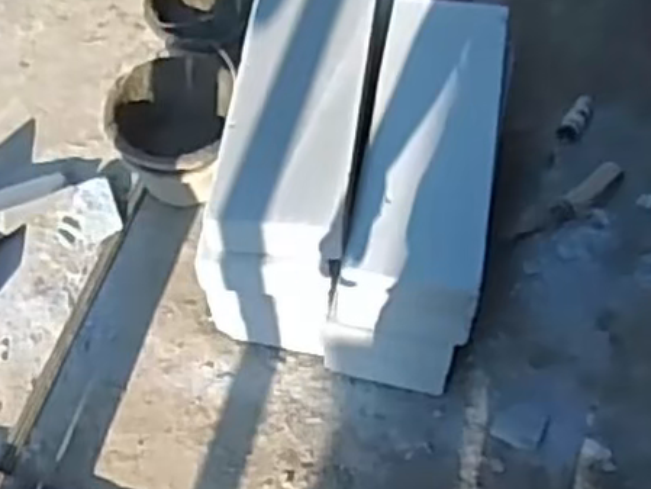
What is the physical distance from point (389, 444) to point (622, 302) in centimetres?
46.2

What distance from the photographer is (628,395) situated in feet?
5.170

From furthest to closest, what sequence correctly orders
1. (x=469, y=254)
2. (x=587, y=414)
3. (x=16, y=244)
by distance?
1. (x=16, y=244)
2. (x=587, y=414)
3. (x=469, y=254)

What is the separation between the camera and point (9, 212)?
68.76 inches

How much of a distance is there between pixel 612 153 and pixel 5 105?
119.8cm

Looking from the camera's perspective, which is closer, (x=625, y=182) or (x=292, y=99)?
(x=292, y=99)

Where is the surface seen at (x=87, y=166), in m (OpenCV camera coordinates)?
(-0.451, -0.148, 1.845)

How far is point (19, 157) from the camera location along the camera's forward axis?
1.896m

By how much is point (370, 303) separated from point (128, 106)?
2.203 ft

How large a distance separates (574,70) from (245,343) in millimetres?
864

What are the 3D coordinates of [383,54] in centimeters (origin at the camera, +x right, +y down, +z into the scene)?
(9.6, -31.5, 162.9)

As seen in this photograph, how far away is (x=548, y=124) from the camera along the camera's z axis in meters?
1.883

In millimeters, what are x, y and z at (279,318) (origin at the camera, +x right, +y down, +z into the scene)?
(-73, 115, 1539)

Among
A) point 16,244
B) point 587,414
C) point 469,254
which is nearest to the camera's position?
point 469,254

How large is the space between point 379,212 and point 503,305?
1.150 ft

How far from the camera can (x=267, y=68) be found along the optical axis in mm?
1515

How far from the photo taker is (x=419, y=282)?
1387 mm

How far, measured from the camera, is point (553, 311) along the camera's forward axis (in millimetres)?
1652

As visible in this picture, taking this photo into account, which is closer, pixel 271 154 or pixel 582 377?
pixel 271 154

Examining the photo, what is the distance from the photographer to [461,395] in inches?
62.22

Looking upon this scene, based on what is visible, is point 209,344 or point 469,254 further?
point 209,344

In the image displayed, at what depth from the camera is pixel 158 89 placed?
1.801m

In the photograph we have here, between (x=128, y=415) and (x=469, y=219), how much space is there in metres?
0.633
